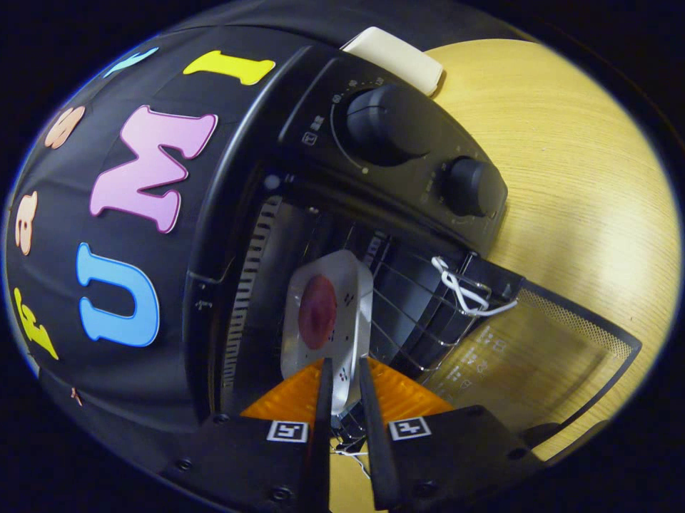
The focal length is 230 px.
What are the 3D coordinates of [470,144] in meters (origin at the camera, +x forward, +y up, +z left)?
(0.111, 0.079, -0.077)

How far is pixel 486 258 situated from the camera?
17.2cm

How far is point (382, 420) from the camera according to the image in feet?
0.210

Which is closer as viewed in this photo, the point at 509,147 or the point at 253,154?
the point at 253,154

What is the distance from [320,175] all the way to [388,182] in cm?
3.0

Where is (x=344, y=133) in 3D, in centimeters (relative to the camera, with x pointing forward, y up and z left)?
(7.7, 5.4, -0.1)

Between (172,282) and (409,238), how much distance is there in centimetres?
62.5

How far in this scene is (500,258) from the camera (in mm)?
160

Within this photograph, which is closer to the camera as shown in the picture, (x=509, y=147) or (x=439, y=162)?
(x=439, y=162)

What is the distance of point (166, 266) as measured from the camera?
1.606 feet

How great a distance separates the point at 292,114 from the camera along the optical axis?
0.066 meters

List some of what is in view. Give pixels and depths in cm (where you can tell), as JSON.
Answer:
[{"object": "white block", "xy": [396, 57]}, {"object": "wire rack", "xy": [414, 303]}, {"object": "white cord", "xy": [464, 292]}, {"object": "black toaster oven", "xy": [310, 100], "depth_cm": 6.6}, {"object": "wooden table", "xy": [581, 178]}, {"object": "small white plate", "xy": [349, 281]}]

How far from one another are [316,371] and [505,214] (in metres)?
0.199

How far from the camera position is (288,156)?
0.073m

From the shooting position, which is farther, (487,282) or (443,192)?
(487,282)

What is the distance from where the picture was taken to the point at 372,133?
0.239 feet

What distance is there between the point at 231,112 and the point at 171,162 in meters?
0.229

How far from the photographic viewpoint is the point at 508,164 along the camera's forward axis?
0.162m
